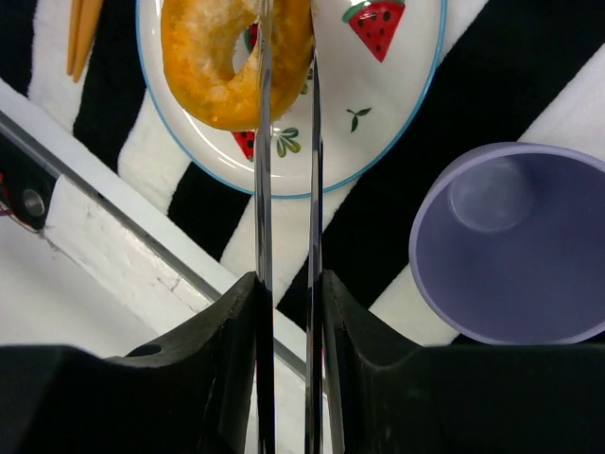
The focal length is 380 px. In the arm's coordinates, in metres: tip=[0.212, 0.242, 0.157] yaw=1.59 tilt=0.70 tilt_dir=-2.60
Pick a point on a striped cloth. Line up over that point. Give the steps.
Striped cloth: pixel (522, 70)
Where the gripper would land: (363, 213)
Gap right in the image ≈ 0.084 m
Gap up in the image ≈ 0.085 m
Image right, in the arm's axes = (cos(yaw), sin(yaw)) = (cos(1.59), sin(1.59)) = (-0.019, 1.000)
Image up, in the arm's axes = (-sin(yaw), cos(yaw)) = (-1.000, -0.019)
Move = gap right × image right + gap up × image up = 0.084 × (-0.019, 1.000) + 0.085 × (-1.000, -0.019) = (-0.087, 0.082) m
New position = tip + move = (0.212, 0.242) + (-0.087, 0.082) = (0.125, 0.324) m
Length of the move = √((-0.087)² + 0.082²) = 0.120 m
Already lined up (within 0.02 m)? 0.120 ≥ 0.02, so no
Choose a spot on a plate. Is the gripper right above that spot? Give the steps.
Plate: pixel (379, 46)
Where the gripper would land: (363, 213)
Gap right in the image ≈ 0.008 m
Gap up in the image ≈ 0.101 m
Image right, in the arm's axes = (cos(yaw), sin(yaw)) = (cos(1.59), sin(1.59)) = (-0.019, 1.000)
Image up, in the arm's axes = (-sin(yaw), cos(yaw)) = (-1.000, -0.019)
Move = gap right × image right + gap up × image up = 0.008 × (-0.019, 1.000) + 0.101 × (-1.000, -0.019) = (-0.101, 0.006) m
New position = tip + move = (0.212, 0.242) + (-0.101, 0.006) = (0.111, 0.248) m
Length of the move = √((-0.101)² + 0.006²) = 0.101 m
Lined up (within 0.02 m)? 0.101 ≥ 0.02, so no
